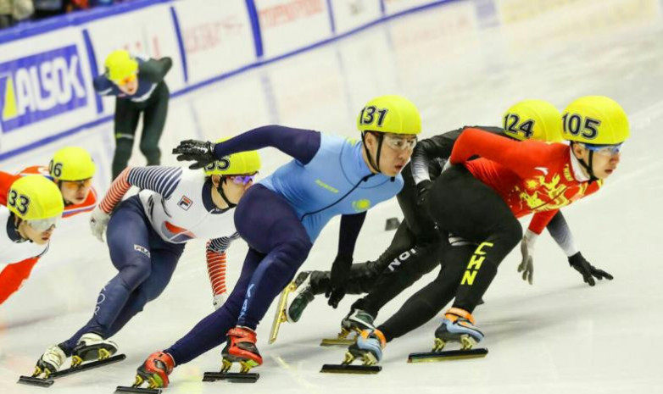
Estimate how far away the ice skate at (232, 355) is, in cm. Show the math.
Edges: (202, 375), (259, 375)
Real span ≈ 23.5 cm
Span in pixels = 259 − 202 = 57 px
Focal length ≈ 2110 px
Depth = focal length × real span ÷ span in pixels = 2110 × 23.5 ÷ 57 = 869.9 cm
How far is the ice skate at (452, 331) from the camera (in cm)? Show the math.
Edges: (407, 357), (488, 351)
Real span ≈ 33.3 cm
Span in pixels = √((488 − 407)² + (357 − 351)²) = 81 px
Depth = focal length × real span ÷ span in pixels = 2110 × 33.3 ÷ 81 = 867.4 cm
